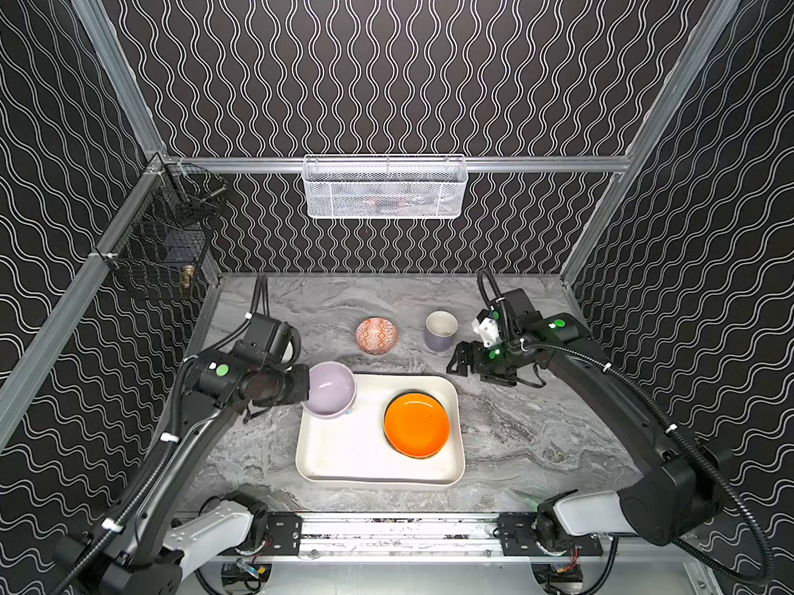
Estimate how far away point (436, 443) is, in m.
0.85
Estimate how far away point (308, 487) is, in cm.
81.9
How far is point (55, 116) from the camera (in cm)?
64.1
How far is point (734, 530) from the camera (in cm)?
66.7
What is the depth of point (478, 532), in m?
0.77
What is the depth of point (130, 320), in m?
0.84
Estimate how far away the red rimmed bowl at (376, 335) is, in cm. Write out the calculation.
Edges: (360, 319), (392, 351)
True size ~ 12.6 cm
Apparent size = sqrt((392 - 360)**2 + (351 - 319)**2) = 45 px
Focal length ~ 370 px
Depth = focal length * true size / apparent size = 370 * 12.6 / 45 = 103.6 cm
